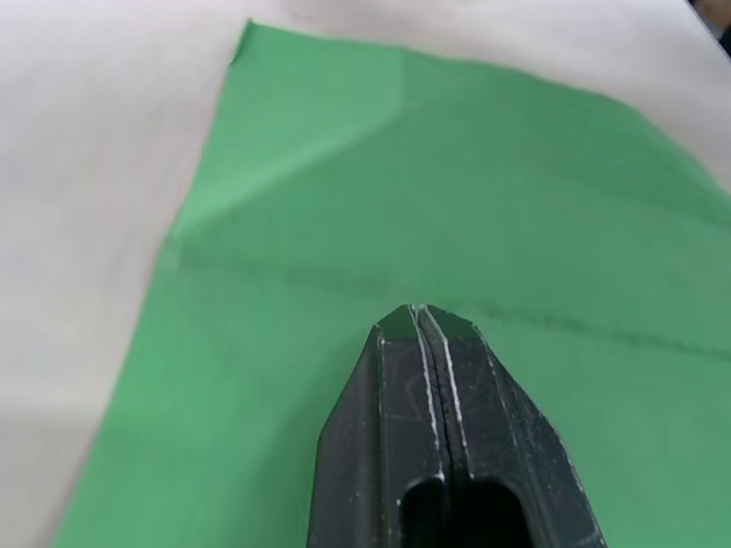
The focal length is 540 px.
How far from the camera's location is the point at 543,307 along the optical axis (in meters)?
0.116

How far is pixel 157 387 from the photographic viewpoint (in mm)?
91

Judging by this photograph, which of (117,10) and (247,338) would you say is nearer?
(247,338)

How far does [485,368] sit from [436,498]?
19 mm

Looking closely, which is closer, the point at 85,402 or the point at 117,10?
the point at 85,402

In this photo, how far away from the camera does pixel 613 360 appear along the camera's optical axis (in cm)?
11.1

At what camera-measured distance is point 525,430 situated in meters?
0.063

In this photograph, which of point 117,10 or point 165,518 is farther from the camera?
point 117,10

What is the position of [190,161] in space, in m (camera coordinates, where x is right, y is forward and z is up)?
(-0.042, 0.128, 0.027)

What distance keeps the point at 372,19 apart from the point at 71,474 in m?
0.167

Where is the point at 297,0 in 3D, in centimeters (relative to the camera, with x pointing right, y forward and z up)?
(-2.3, 18.4, 9.3)

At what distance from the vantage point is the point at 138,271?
0.106 m

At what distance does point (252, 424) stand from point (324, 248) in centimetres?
4.0

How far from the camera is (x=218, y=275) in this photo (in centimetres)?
10.7

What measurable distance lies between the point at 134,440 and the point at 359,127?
0.093 metres

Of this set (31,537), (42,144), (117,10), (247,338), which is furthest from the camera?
(117,10)

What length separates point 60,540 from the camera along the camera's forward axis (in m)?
0.078

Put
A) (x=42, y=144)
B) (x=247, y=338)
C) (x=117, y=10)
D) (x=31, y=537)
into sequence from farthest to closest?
(x=117, y=10)
(x=42, y=144)
(x=247, y=338)
(x=31, y=537)

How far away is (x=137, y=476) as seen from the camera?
0.271 feet

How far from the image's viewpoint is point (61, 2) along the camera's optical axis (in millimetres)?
160

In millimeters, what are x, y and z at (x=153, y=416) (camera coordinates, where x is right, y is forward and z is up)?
(-35, 89, -24)

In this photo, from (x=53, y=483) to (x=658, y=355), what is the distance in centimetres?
11.9
